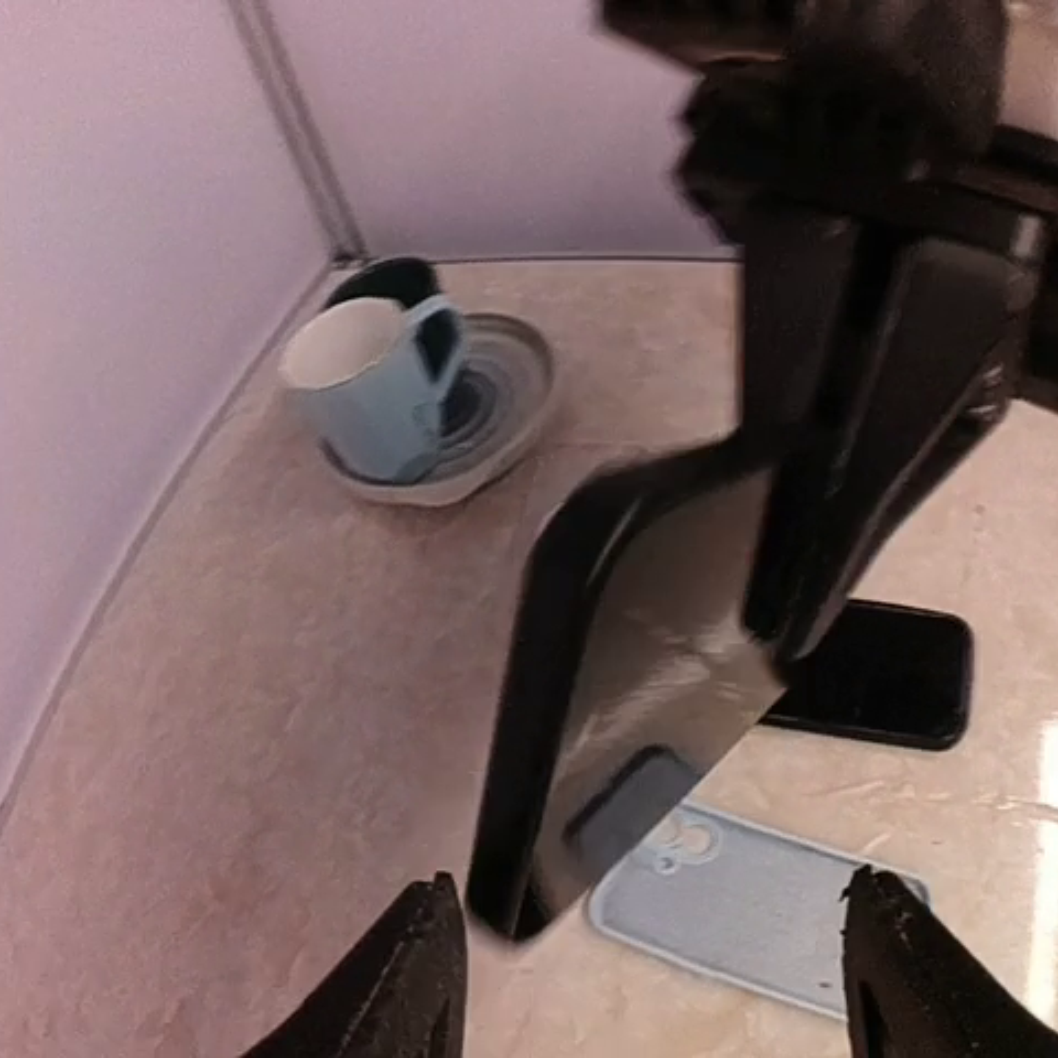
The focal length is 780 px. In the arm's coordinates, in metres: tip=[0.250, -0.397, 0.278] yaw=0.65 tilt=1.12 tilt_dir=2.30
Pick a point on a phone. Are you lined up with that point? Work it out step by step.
Phone: pixel (887, 677)
Going straight down, the gripper lands at: (747, 1004)
Gap right in the image ≈ 0.082 m
Gap up in the image ≈ 0.156 m
Image right, in the arm's axes = (cos(yaw), sin(yaw)) = (cos(0.65), sin(0.65)) = (0.796, 0.605)
Image up, in the arm's axes = (-sin(yaw), cos(yaw)) = (-0.605, 0.796)
Move = gap right · image right + gap up · image up = 0.082 · (0.796, 0.605) + 0.156 · (-0.605, 0.796) = (-0.029, 0.174) m
Target = tip + move = (0.250, -0.397) + (-0.029, 0.174) = (0.221, -0.223) m
Distance to move = √((-0.029)² + 0.174²) = 0.176 m
Lined up (within 0.02 m)? 0.176 ≥ 0.02, so no
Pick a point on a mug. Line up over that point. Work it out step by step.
Mug: pixel (366, 369)
Going straight down, the gripper lands at: (747, 1004)
Gap right in the image ≈ -0.180 m
Gap up in the image ≈ 0.313 m
Image right, in the arm's axes = (cos(yaw), sin(yaw)) = (cos(0.65), sin(0.65)) = (0.796, 0.605)
Image up, in the arm's axes = (-sin(yaw), cos(yaw)) = (-0.605, 0.796)
Move = gap right · image right + gap up · image up = -0.180 · (0.796, 0.605) + 0.313 · (-0.605, 0.796) = (-0.333, 0.140) m
Target = tip + move = (0.250, -0.397) + (-0.333, 0.140) = (-0.083, -0.257) m
Distance to move = √((-0.333)² + 0.140²) = 0.361 m
Lined up to begin with (within 0.02 m)? 0.361 ≥ 0.02, so no
